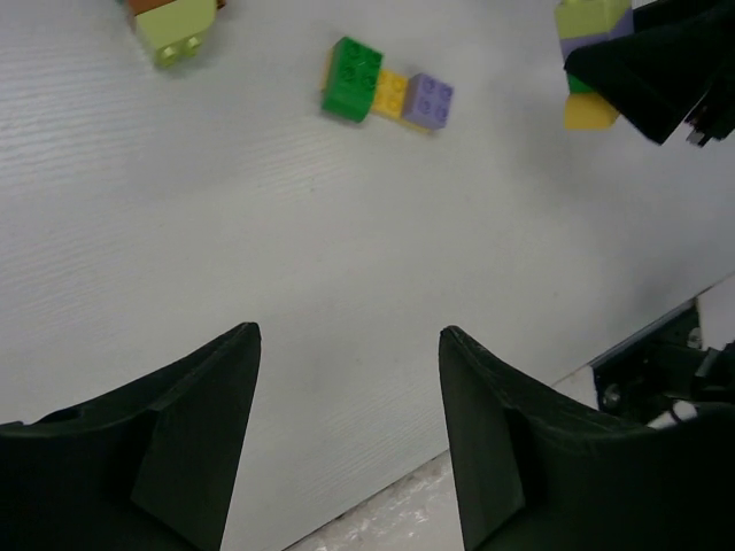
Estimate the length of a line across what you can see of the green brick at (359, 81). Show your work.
True size ≈ 3.3 cm
Edges: (329, 74), (376, 85)
Size in the image = √((376 - 329)² + (85 - 74)²) = 48 px
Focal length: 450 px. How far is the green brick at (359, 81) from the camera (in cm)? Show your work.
Distance from the camera = focal length × true size / size in the image = 450 × 3.3 / 48 = 30.9 cm
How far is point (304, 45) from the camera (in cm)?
31.6
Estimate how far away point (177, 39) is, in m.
0.254
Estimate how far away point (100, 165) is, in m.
0.270
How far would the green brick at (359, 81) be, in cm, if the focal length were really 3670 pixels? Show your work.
Distance from the camera = focal length × true size / size in the image = 3670 × 3.3 / 48 = 252.3 cm
